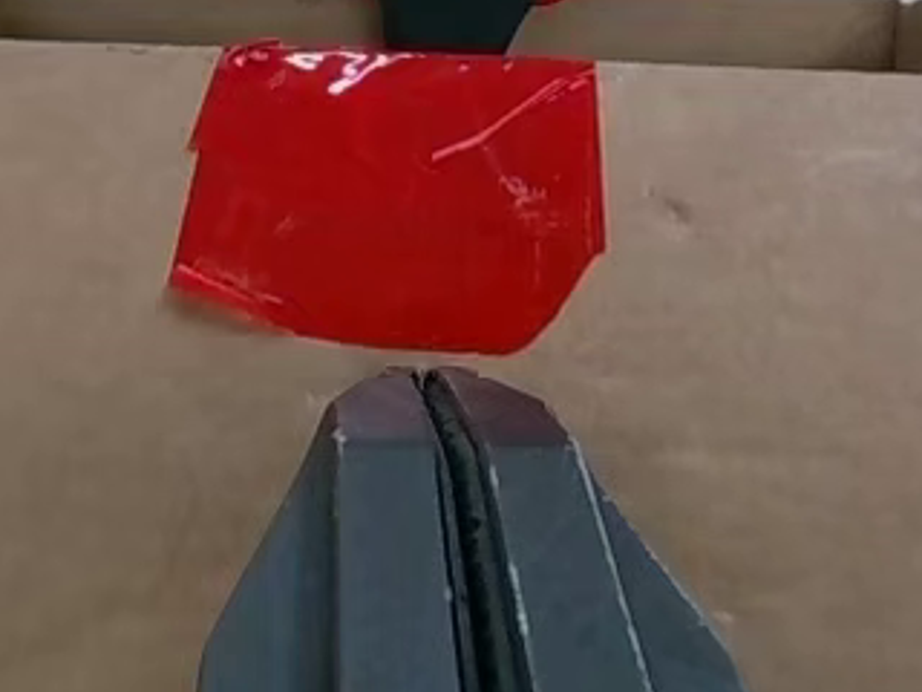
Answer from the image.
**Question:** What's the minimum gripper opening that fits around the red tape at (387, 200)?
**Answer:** 4.3 cm

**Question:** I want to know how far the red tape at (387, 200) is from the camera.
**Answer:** 12.0 cm

